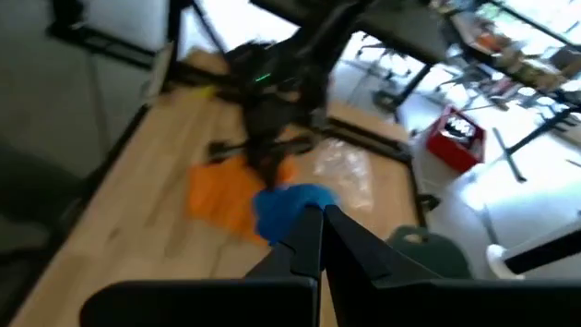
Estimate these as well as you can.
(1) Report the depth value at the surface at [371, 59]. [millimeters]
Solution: 3147 millimeters.
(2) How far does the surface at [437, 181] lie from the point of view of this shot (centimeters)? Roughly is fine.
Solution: The camera is 233 centimeters from the surface at [437, 181].
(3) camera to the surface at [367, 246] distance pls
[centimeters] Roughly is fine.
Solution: Depth: 7 centimeters.
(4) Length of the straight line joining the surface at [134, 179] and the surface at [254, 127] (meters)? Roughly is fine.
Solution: Straight line: 0.28 meters.
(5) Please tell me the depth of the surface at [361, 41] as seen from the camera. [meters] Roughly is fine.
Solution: It's roughly 3.30 meters from the lens.
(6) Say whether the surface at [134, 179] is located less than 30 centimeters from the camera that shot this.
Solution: no
